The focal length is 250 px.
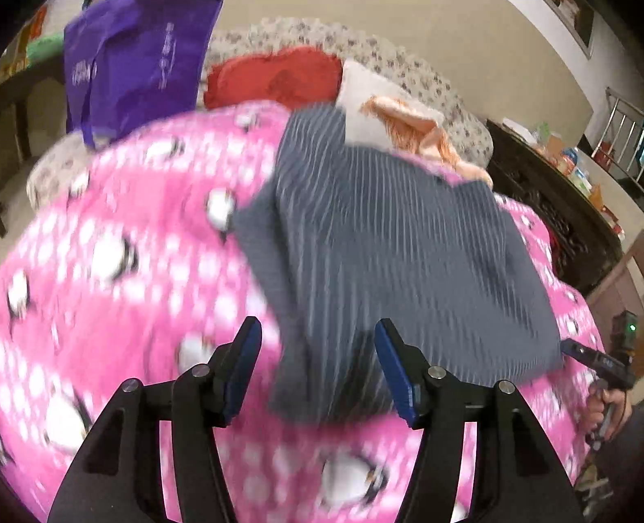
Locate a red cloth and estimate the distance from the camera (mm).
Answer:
(276, 79), 576 mm

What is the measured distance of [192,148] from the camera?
0.756 ft

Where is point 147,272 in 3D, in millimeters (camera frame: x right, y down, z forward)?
(-133, 8, 158)

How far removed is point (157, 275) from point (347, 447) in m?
0.19

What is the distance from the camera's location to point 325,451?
13.4 cm

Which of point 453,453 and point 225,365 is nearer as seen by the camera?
point 453,453

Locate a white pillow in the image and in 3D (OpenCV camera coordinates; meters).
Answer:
(361, 95), at (0.122, -0.501, 0.630)

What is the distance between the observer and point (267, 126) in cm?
27.3

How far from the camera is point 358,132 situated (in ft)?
2.17

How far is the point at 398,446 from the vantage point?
0.15 metres

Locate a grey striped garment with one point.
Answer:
[382, 242]

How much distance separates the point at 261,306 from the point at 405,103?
72.5cm

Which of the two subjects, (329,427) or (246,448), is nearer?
(246,448)

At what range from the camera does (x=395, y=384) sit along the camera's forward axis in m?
0.08

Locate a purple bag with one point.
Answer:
(133, 58)

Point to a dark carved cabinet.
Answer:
(557, 225)

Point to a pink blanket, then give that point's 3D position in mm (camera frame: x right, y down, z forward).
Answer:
(117,282), at (-155, 16, 142)

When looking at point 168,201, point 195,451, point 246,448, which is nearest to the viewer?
point 195,451

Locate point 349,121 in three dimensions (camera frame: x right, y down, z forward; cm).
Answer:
(8.4, -41.4, 65.7)

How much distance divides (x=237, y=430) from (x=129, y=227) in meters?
0.18

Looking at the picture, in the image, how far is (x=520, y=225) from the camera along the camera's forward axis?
47.6cm

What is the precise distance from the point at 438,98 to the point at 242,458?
43.87 inches

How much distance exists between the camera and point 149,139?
0.787ft
